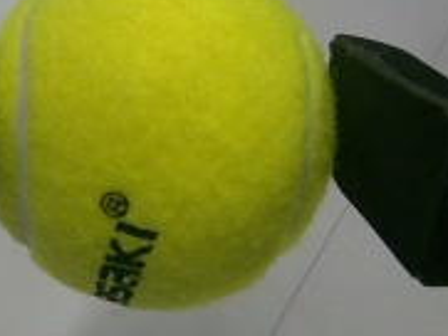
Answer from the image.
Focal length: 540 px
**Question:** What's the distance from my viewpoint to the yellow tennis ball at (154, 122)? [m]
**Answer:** That's 0.083 m.

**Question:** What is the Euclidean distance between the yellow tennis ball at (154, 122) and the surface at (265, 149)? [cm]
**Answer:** ~1.9 cm

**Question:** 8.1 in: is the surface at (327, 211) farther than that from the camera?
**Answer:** yes

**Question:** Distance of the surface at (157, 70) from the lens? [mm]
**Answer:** About 82 mm.

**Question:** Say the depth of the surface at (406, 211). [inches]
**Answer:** It's 3.7 in away.

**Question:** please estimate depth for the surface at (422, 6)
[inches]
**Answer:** The depth is 13.2 in.

